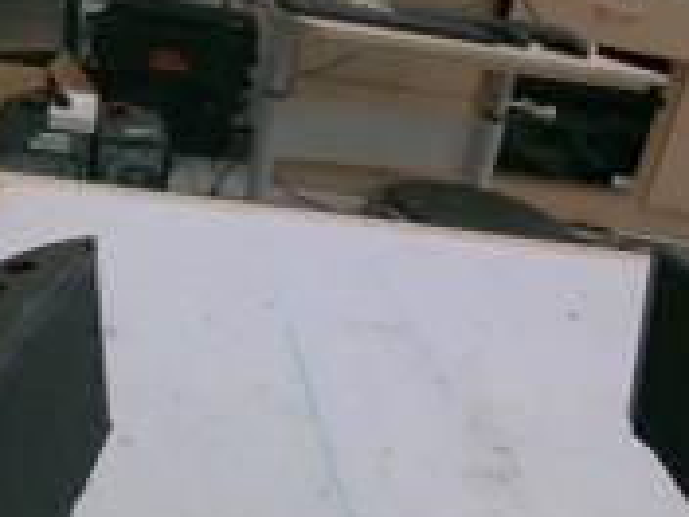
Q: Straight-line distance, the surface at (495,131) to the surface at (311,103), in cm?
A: 52 centimetres
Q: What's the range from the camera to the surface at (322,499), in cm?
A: 25 centimetres
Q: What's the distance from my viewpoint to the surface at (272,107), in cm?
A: 212 centimetres
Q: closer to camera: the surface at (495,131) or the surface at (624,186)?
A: the surface at (495,131)
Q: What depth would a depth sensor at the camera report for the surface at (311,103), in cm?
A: 239 centimetres
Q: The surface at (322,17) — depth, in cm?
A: 180 centimetres
